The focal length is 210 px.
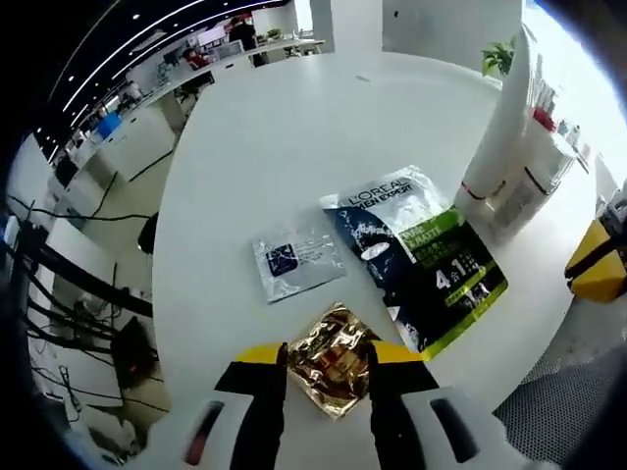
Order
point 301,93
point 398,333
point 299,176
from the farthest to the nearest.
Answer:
point 301,93
point 299,176
point 398,333

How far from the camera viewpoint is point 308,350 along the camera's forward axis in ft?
0.415

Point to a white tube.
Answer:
(498,128)

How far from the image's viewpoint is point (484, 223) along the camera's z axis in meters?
0.156

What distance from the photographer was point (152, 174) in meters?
1.755

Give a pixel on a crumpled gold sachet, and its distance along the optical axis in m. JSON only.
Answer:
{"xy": [334, 371], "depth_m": 0.117}

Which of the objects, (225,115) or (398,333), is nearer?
(398,333)

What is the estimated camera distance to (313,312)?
14.1 cm

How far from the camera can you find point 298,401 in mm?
108

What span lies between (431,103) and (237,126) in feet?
1.223

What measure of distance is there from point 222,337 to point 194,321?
0.106 feet

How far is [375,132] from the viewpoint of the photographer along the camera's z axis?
0.810ft

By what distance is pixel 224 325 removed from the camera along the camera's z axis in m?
0.142

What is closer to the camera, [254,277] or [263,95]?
[254,277]

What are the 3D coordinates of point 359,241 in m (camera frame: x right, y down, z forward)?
(0.036, 0.005, 0.161)

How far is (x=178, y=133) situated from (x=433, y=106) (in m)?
2.959

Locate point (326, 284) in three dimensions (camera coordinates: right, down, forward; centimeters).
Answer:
(0.9, 3.6, 15.1)

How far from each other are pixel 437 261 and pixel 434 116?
11.30 inches

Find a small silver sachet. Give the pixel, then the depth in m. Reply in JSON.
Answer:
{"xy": [296, 261], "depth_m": 0.163}

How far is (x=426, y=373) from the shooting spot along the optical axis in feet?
0.190
